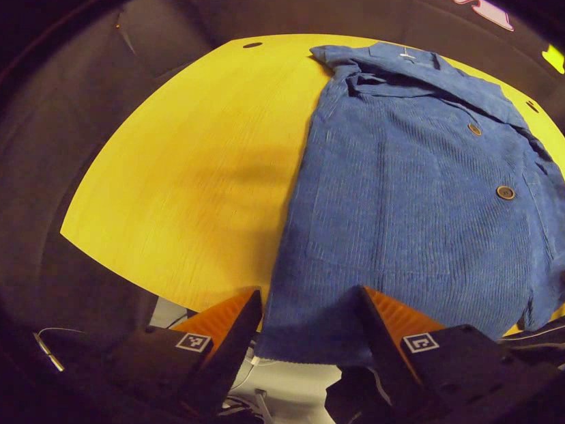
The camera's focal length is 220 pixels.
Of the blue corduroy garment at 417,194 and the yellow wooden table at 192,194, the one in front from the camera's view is the blue corduroy garment.
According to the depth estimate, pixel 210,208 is 0.195 m from the camera.
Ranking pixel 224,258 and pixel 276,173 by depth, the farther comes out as pixel 276,173.
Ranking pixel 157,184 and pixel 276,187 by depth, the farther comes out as pixel 157,184.
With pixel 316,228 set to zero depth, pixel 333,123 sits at 0.047 m.
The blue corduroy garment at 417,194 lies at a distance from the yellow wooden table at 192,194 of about 0.209 m.
